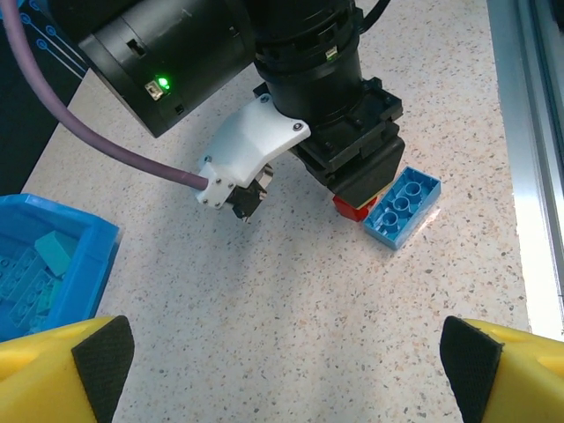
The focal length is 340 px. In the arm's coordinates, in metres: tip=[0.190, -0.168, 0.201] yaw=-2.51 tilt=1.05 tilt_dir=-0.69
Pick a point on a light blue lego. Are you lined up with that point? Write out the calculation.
Light blue lego: at (404, 206)
Where the gripper would land if lowered straight down: (390, 382)
Error right in the image: about 0.031 m
Error up in the image: about 0.129 m
Image right, in the arm's axes = (cos(yaw), sin(yaw)) = (cos(-2.51), sin(-2.51)) = (-0.807, -0.590)
Image up, in the arm's axes = (-sin(yaw), cos(yaw)) = (0.590, -0.807)
Move = error right * image right + error up * image up = 0.031 * (-0.807, -0.590) + 0.129 * (0.590, -0.807) = (0.051, -0.122) m
New position = tip + move = (0.190, -0.168) + (0.051, -0.122) = (0.241, -0.290) m
Length of the move = sqrt(0.051^2 + (-0.122)^2) = 0.132 m
Lined up (within 0.02 m)? 0.132 >= 0.02, so no
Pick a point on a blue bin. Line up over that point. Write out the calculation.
Blue bin: at (28, 216)
Where the gripper would land if lowered straight down: (390, 382)
Error right in the image: about -0.352 m
Error up in the image: about 0.162 m
Image right, in the arm's axes = (cos(yaw), sin(yaw)) = (cos(-2.51), sin(-2.51)) = (-0.807, -0.590)
Image up, in the arm's axes = (-sin(yaw), cos(yaw)) = (0.590, -0.807)
Move = error right * image right + error up * image up = -0.352 * (-0.807, -0.590) + 0.162 * (0.590, -0.807) = (0.380, 0.077) m
New position = tip + move = (0.190, -0.168) + (0.380, 0.077) = (0.570, -0.091) m
Length of the move = sqrt(0.380^2 + 0.077^2) = 0.388 m
Already lined up (within 0.02 m)? 0.388 >= 0.02, so no
